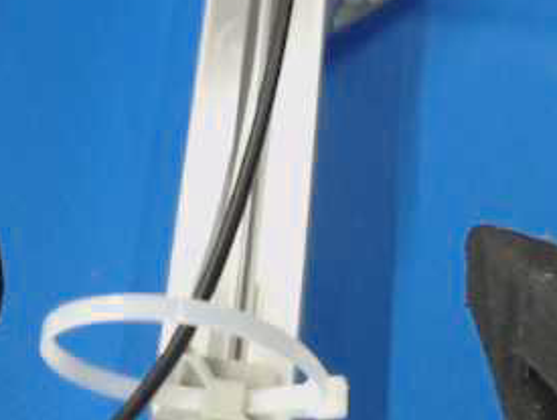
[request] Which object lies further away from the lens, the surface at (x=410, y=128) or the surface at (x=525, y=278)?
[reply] the surface at (x=410, y=128)
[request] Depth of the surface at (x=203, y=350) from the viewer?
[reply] approx. 0.270 m
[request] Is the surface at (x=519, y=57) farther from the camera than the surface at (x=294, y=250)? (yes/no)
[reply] yes
